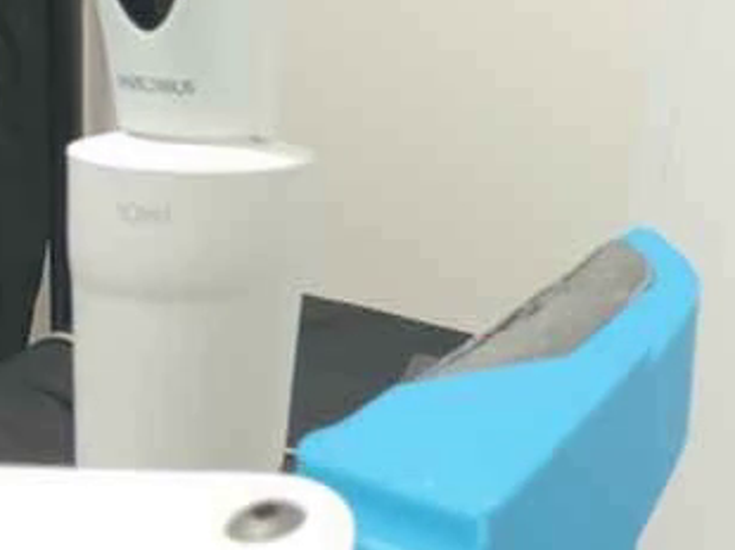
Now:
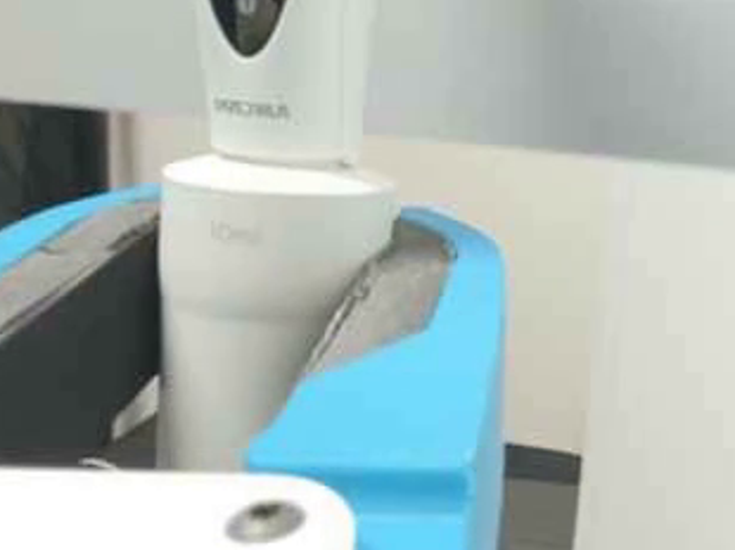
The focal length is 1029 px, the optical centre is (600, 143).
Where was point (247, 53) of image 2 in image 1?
moved
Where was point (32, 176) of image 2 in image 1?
[3, 42]
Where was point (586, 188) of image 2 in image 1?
[593, 82]
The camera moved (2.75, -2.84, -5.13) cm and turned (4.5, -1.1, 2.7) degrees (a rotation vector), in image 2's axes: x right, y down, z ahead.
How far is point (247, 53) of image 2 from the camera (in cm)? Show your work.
In image 1: it moved, so can't triangulate
Depth: about 11.3 cm
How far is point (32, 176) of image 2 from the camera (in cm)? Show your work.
In image 1: (3, 42)
Lens distortion: too large to triangulate
Depth: about 117.4 cm
